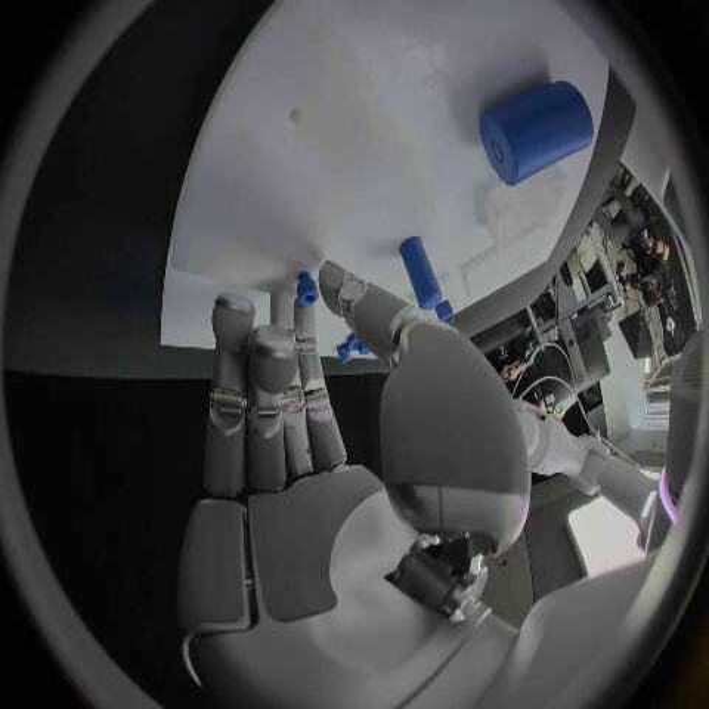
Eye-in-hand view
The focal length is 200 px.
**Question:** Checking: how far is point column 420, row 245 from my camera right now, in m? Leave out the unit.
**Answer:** 0.118

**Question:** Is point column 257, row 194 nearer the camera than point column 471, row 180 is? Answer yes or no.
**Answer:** yes

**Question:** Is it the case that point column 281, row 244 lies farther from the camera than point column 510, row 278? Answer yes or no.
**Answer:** no

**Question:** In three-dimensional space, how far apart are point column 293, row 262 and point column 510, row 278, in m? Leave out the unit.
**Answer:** 0.340

